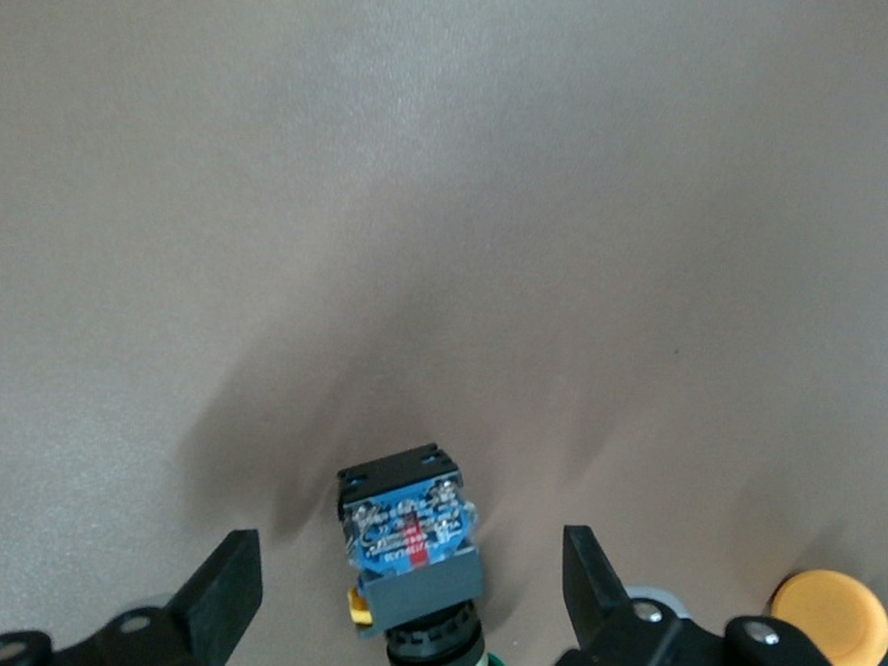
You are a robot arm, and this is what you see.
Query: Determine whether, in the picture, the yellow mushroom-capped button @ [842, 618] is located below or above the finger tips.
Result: below
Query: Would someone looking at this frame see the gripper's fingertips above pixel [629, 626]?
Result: yes
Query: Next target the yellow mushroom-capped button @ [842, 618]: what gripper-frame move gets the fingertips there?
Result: right 15.8 centimeters, down 4.5 centimeters, forward 3.2 centimeters
